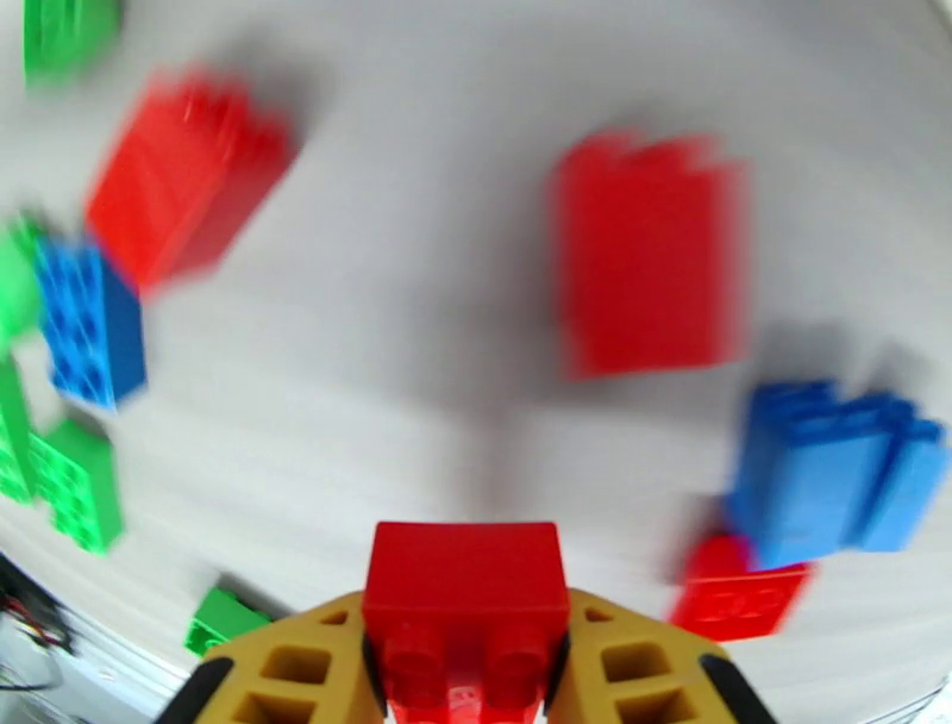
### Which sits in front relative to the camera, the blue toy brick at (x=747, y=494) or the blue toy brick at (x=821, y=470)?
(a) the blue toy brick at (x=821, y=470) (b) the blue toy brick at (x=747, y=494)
a

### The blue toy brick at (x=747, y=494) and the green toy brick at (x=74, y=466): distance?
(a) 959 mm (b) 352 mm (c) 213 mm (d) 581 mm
c

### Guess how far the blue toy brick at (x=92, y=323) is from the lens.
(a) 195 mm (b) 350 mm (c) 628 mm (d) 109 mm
d

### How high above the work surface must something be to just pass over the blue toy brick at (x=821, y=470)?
32 mm

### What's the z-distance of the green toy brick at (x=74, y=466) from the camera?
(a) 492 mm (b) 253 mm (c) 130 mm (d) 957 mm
c

